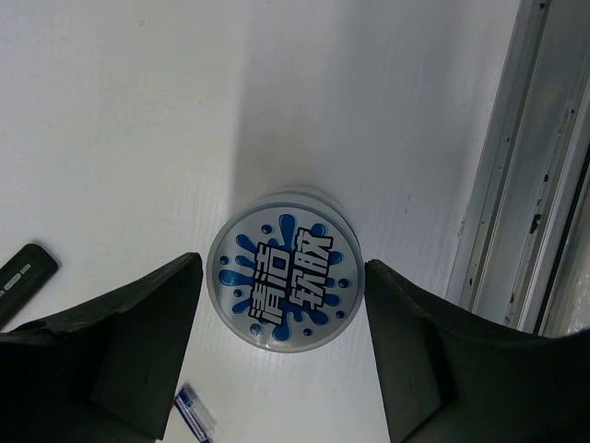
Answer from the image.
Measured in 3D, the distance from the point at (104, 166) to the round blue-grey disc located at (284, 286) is six inches.
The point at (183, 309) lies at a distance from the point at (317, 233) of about two inches.
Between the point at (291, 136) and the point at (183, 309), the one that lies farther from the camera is the point at (291, 136).
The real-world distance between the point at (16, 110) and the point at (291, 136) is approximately seven inches.
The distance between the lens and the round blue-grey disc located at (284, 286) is six inches.
